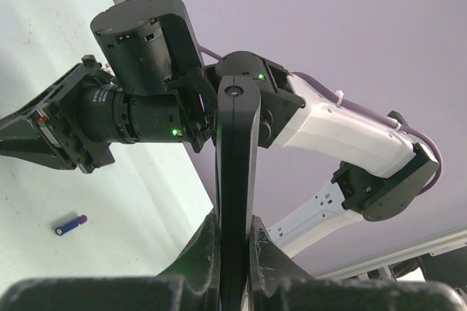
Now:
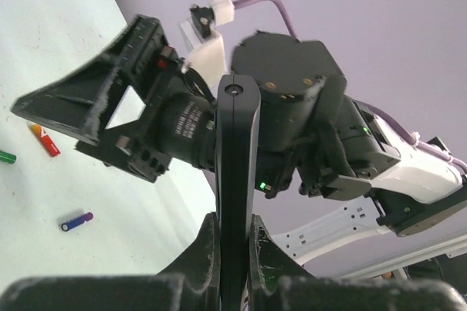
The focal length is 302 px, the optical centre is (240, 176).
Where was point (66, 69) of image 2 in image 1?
[58, 65]
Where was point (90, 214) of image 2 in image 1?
[84, 217]
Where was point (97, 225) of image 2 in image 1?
[91, 228]
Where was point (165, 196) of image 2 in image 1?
[157, 195]
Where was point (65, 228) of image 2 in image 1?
[60, 232]
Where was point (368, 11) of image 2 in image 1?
[365, 12]
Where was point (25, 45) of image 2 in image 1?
[16, 39]
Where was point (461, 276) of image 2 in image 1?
[442, 274]
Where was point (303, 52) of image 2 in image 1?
moved
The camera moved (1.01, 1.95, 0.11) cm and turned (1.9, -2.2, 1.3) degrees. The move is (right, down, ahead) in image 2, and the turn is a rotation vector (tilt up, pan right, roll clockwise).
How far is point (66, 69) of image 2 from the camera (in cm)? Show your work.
In image 1: (58, 65)
Lens distortion: small
Corrected for the turn = (58, 65) rotated by (-1.9, 2.2, -1.3) degrees = (73, 82)
Shift in y = 82 − 69 = 13 px
Pixels from centre = 82 − 176 = -94 px
Depth = (focal length × move down − pixels from centre × move ahead) / shift = (302 × 1.95 − (-94) × 0.11) / 13 = (588.9 − (-10.34)) / 13 = 599.24 / 13 = 46.1 cm
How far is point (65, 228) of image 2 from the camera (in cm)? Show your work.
In image 1: (60, 232)
Lens distortion: small
Corrected for the turn = (60, 232) rotated by (-1.9, 2.2, -1.3) degrees = (76, 245)
Shift in y = 245 − 228 = 17 px
Pixels from centre = 245 − 176 = 69 px
Depth = (focal length × move down − pixels from centre × move ahead) / shift = (302 × 1.95 − 69 × 0.11) / 17 = (588.9 − 7.59) / 17 = 581.31 / 17 = 34.2 cm
